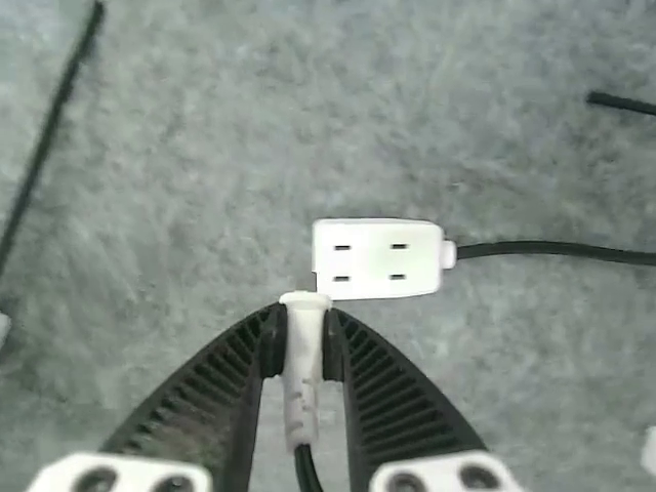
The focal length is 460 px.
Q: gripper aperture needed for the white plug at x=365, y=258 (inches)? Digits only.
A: 1.2
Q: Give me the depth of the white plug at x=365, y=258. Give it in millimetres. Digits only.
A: 177
